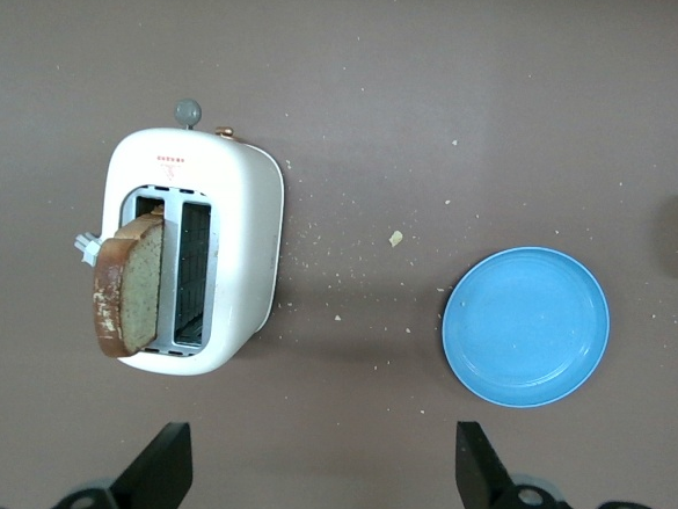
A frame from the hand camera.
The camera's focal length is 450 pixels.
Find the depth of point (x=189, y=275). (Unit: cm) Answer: 42.3
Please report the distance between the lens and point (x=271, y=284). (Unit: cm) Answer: 53.3
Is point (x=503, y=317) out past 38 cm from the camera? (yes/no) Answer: yes
